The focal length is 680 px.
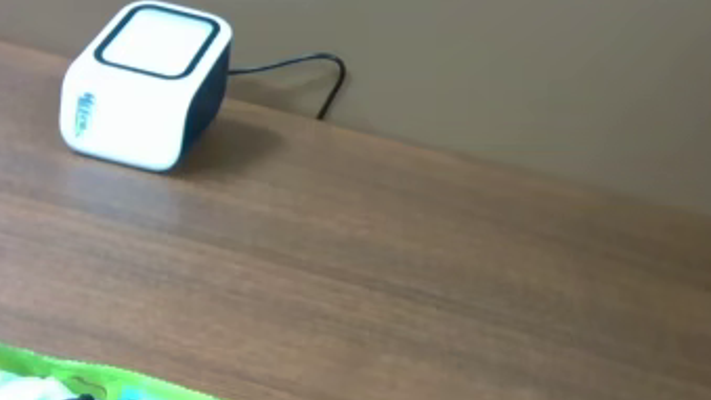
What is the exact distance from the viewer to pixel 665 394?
37.5cm

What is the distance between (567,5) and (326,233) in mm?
278

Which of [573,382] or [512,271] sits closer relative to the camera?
[573,382]

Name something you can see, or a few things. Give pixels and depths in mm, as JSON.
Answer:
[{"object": "scanner", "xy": [143, 89], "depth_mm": 482}]

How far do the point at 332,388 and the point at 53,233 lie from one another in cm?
19.7

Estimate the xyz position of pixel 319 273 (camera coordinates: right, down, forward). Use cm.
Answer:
(-2.0, 4.5, 42.8)

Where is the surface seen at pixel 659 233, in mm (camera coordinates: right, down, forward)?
(257, 28, 550)

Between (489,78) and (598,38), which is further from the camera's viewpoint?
(489,78)

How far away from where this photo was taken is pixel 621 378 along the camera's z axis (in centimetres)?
38.2

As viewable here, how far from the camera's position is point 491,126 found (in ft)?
1.98

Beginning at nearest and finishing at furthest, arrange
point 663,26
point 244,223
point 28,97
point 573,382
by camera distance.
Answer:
1. point 573,382
2. point 244,223
3. point 663,26
4. point 28,97

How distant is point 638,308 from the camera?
44.7 cm

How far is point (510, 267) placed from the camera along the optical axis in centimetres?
46.7

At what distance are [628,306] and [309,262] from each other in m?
0.22

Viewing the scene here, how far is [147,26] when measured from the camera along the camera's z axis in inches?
20.82

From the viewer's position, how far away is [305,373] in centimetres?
35.0

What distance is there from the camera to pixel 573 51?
1.833ft

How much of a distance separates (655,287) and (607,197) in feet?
0.45
